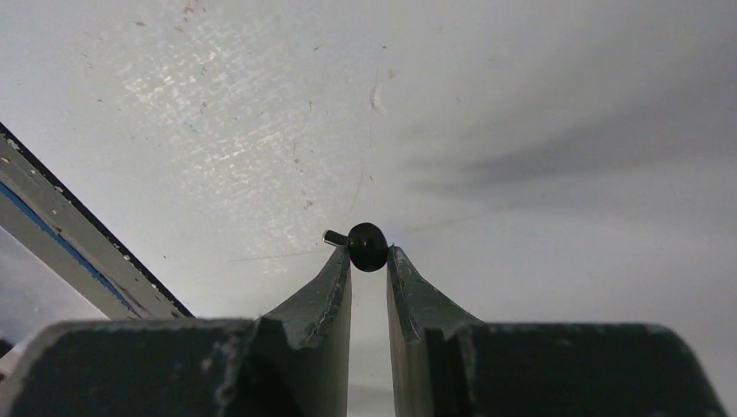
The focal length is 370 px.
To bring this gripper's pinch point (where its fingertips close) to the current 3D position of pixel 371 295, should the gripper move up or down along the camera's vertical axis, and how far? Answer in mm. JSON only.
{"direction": "down", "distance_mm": 34}

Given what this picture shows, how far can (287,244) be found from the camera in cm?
22.0

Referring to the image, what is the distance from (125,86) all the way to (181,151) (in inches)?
1.54

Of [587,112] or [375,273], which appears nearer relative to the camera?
[587,112]

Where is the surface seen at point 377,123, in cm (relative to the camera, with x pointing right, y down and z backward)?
(0.2, -3.5, -15.2)

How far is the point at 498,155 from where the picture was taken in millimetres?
144

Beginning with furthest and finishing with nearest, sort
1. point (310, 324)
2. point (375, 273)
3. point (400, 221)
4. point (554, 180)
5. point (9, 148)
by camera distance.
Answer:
point (9, 148) → point (375, 273) → point (400, 221) → point (554, 180) → point (310, 324)

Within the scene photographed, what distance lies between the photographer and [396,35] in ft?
0.423

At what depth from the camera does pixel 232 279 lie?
26.3 centimetres

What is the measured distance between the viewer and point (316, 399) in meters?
0.061

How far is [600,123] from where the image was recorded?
0.126 meters

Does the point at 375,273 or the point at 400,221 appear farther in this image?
the point at 375,273

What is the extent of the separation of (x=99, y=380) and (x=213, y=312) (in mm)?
301

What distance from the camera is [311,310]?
0.082 m

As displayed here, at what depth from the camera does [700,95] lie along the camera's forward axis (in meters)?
0.112

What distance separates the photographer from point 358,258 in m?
0.146

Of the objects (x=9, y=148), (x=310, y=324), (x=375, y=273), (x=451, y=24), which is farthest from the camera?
(x=9, y=148)

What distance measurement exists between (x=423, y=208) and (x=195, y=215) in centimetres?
14.5

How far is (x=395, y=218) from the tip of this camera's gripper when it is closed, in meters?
0.036

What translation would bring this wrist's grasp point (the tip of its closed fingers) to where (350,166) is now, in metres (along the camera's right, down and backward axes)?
(-0.009, -0.037, -0.021)

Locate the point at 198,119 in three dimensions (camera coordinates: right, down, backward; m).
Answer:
(-0.084, -0.044, -0.181)

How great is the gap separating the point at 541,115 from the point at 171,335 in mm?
132

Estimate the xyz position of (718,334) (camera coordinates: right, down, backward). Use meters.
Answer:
(0.153, 0.055, -0.163)

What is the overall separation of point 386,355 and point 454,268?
10.8 cm

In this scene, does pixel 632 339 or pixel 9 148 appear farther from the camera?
pixel 9 148

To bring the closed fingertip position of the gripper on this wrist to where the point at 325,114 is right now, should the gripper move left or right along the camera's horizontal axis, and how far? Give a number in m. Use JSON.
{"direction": "left", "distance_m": 0.019}

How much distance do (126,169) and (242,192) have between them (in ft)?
0.271
